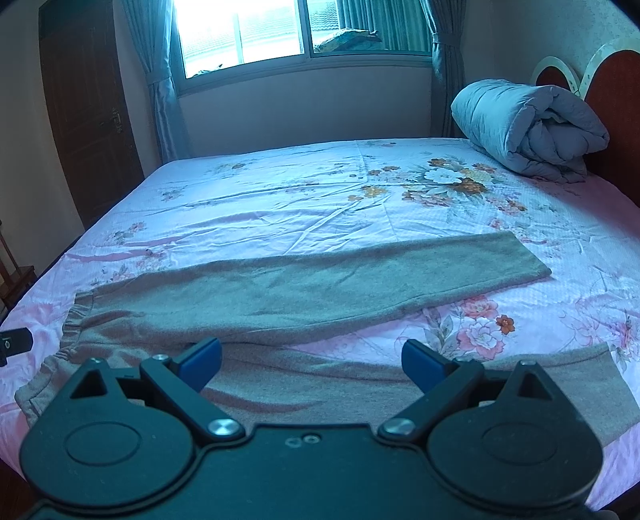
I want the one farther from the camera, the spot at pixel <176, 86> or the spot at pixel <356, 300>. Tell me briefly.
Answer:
I think the spot at pixel <176, 86>.
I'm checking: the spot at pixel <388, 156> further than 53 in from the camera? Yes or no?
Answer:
no
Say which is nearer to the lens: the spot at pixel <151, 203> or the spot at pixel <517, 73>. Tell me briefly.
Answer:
The spot at pixel <151, 203> is the nearer one.
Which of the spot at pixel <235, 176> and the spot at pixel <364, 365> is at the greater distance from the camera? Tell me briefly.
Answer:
The spot at pixel <235, 176>.
